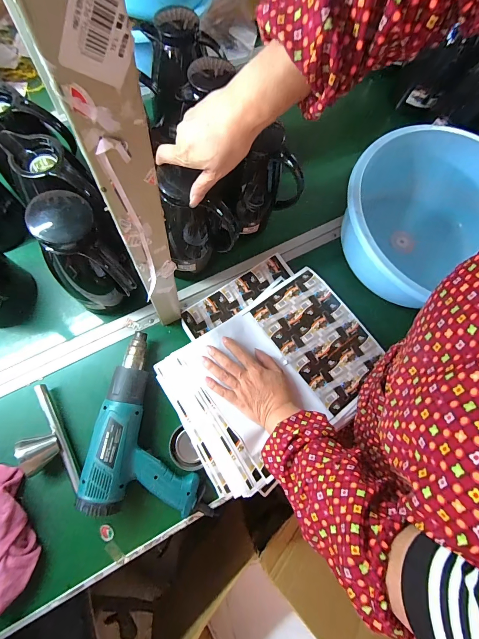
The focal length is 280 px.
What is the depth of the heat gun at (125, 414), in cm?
46.7
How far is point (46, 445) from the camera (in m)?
0.441
